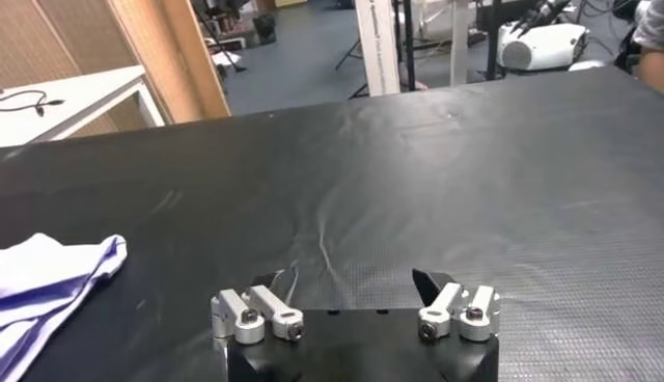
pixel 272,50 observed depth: 439 cm
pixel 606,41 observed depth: 255 cm
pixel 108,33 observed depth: 180 cm
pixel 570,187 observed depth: 31 cm
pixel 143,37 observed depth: 190 cm
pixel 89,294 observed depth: 32 cm
